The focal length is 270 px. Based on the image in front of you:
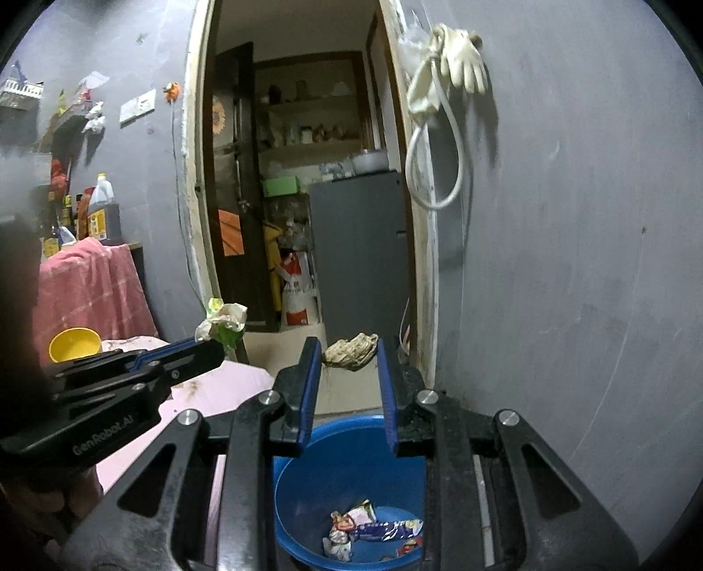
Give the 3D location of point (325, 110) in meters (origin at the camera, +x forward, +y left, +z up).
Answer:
(1.808, 0.165, 1.309)

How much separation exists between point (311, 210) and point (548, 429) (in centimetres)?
110.5

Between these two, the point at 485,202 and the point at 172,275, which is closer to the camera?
the point at 485,202

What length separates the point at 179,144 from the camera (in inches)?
26.18

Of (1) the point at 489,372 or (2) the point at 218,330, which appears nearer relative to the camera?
(2) the point at 218,330

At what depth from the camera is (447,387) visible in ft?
3.069

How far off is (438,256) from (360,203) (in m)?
0.467

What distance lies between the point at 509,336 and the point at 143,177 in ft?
3.928

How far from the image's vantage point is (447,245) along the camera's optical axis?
0.797 meters

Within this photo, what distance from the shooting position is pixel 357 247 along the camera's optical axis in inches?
45.86

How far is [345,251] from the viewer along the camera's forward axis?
3.807ft

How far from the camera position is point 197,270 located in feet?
2.533

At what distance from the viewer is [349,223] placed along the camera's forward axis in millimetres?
1136

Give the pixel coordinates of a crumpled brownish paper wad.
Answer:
(350, 350)

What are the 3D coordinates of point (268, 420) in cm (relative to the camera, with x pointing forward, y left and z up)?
(6.9, 2.3, -4.1)

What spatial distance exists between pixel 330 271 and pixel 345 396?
540 millimetres

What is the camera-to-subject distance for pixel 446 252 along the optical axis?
2.633ft

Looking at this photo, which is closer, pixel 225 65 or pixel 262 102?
pixel 225 65
